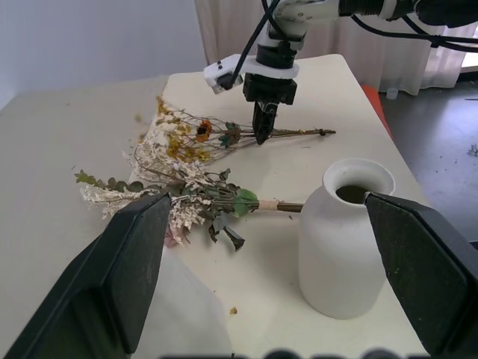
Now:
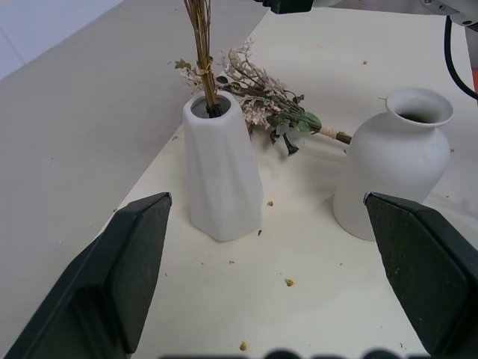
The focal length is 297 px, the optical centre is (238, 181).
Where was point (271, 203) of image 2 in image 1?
[234, 310]
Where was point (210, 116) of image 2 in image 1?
hidden
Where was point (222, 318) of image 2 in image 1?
out of view
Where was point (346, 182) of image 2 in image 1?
[302, 264]
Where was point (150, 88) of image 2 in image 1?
[69, 216]
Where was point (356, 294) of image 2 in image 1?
out of view
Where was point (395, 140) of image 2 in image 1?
[332, 212]
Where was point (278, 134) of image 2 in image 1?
[217, 231]
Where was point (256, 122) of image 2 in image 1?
[189, 225]
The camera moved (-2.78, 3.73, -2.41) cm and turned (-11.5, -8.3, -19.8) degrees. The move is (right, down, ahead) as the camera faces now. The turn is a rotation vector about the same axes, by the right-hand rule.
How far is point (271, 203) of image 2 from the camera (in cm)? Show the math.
In image 1: (234, 310)
Lens distortion: small
Without the rotation = (234, 310) rotated by (11.5, 8.3, 19.8) degrees = (244, 244)
Shift in y = 244 − 203 = 41 px
Pixels from centre = 244 − 181 = 63 px
Depth = (focal length × move down − pixels from centre × move ahead) / shift = (297 × 3.73 − 63 × (-2.41)) / 41 = (1107.81 − (-151.83)) / 41 = 1259.64 / 41 = 30.7 cm
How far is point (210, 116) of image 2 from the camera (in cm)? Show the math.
In image 1: hidden, so can't triangulate
Depth ≈ 21.4 cm
